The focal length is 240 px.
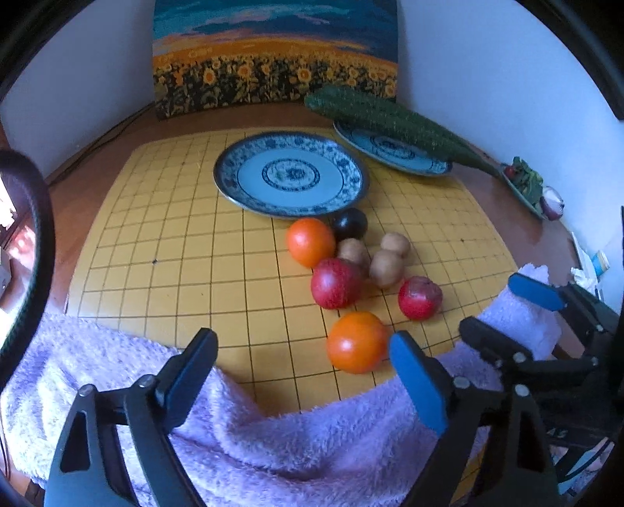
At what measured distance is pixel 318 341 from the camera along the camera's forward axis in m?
0.139

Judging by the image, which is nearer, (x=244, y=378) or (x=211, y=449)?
(x=211, y=449)

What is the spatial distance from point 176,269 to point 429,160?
335 millimetres

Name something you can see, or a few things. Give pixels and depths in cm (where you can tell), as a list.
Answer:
- empty blue-patterned plate (290, 173): 22.1 cm
- sunflower painting (273, 59)
- yellow grid mat (156, 218): 18.0 cm
- dark plum (350, 223): 16.6 cm
- purple towel (273, 449): 8.5 cm

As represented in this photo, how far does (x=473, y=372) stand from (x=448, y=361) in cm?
2.1

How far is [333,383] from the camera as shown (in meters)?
0.126

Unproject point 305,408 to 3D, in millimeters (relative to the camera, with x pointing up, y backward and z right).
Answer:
(-79, -116, 2)

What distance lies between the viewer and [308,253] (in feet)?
0.490

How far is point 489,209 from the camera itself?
255mm

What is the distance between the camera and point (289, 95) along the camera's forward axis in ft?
1.170

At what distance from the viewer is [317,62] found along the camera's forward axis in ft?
1.063

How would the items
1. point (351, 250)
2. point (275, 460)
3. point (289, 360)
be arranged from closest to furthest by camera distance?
1. point (275, 460)
2. point (289, 360)
3. point (351, 250)

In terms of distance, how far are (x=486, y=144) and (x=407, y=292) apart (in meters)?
0.552

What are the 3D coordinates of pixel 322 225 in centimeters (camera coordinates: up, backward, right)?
(2.6, -15.4, 1.3)

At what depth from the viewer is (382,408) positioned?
0.105 meters

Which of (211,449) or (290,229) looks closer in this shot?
(211,449)

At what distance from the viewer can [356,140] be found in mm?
275

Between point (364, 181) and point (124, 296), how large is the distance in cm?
22.5
